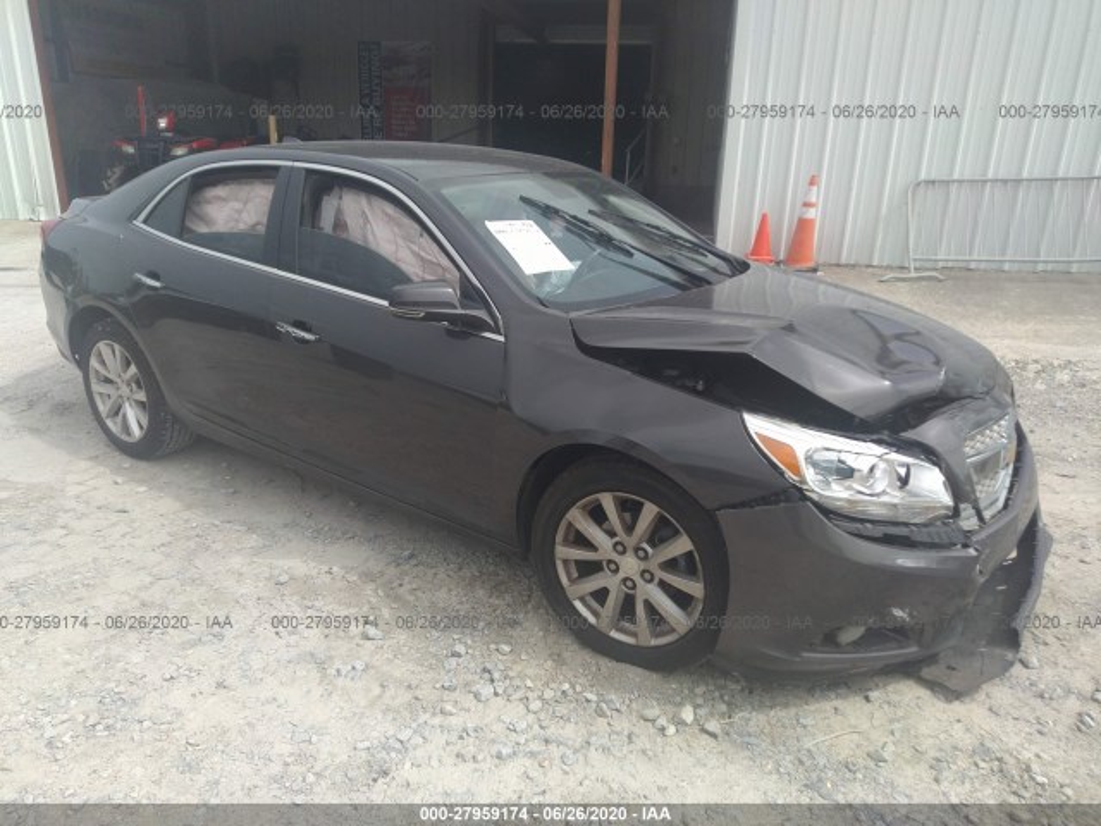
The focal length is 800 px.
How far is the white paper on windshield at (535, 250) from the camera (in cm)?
296.7
